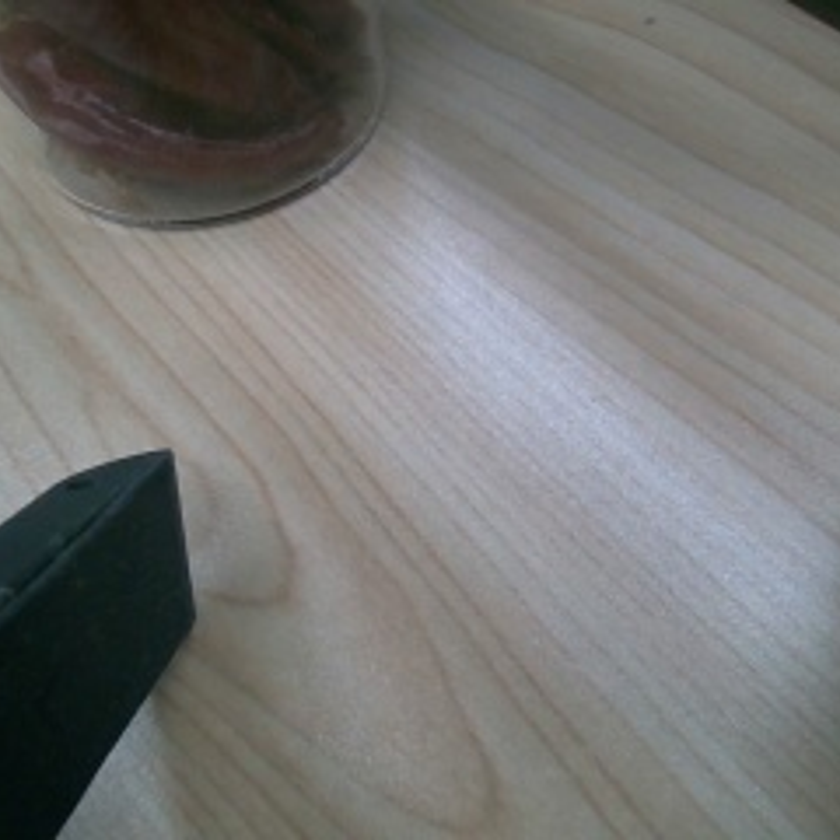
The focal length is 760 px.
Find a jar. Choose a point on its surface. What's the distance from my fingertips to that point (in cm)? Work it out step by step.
Where the fingertips would meet: at (542, 464), depth ≈ 11.2 cm
Jar: at (201, 99), depth ≈ 11.0 cm
Forward = object depth − fingertip depth = 11.0 − 11.2 = -0.2 cm
Right of the fingertips ≈ -4.9 cm
Down from the fingertips ≈ -5.3 cm
Distance = √(forward² + right² + down²) = √((-0.2)² + (-4.9)² + (-5.3)²) = 7.2 cm
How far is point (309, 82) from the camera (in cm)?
11.9
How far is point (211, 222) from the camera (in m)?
0.12
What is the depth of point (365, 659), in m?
0.09
